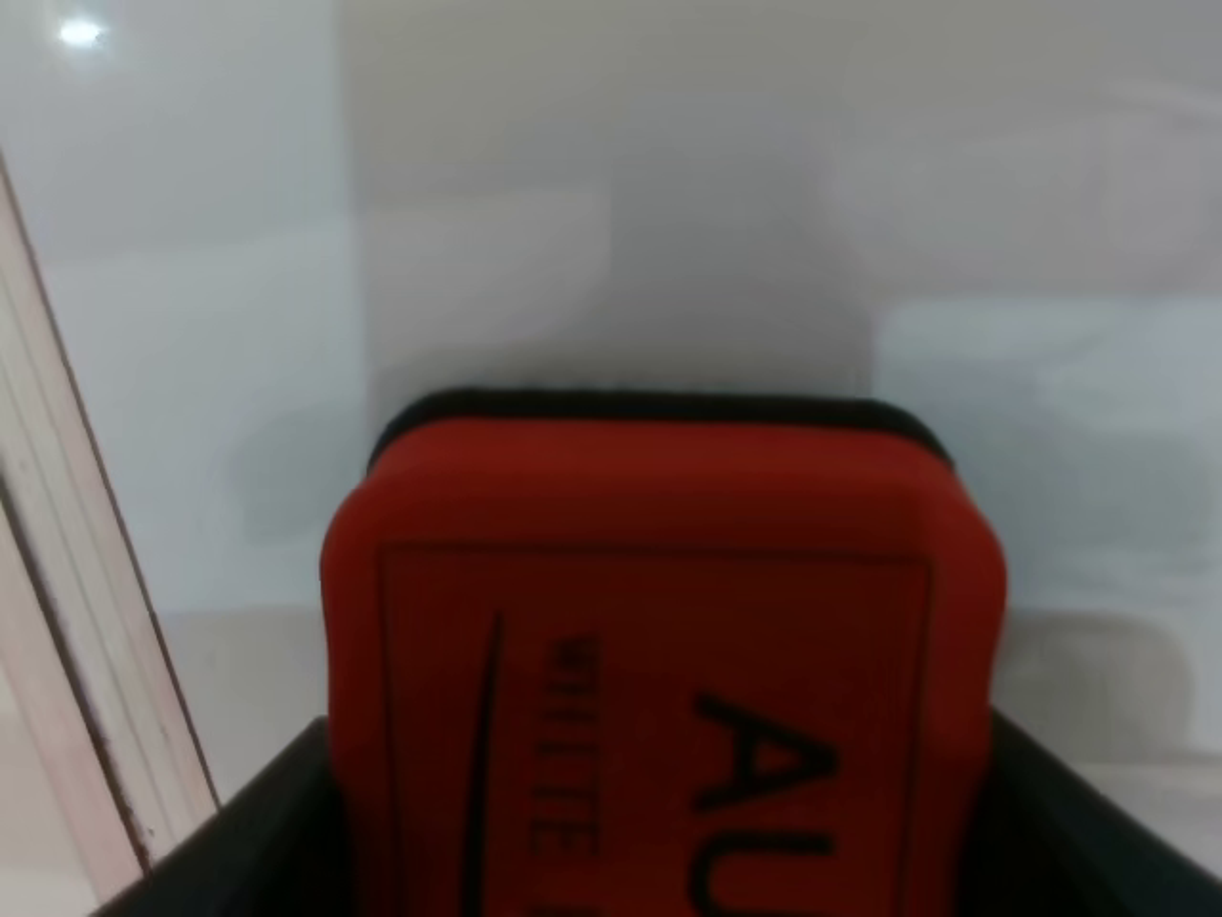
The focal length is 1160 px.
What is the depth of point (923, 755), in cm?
9.5
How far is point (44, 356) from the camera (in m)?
0.106
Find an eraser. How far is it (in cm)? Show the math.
Pixel: (659, 652)
Endpoints: (329, 662), (993, 662)
Apparent size = 993 - 329 = 664 px
True size ≈ 5.3 cm
Distance = focal length × true size / apparent size = 1160 × 5.3 / 664 = 9.3 cm
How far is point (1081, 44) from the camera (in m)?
0.090
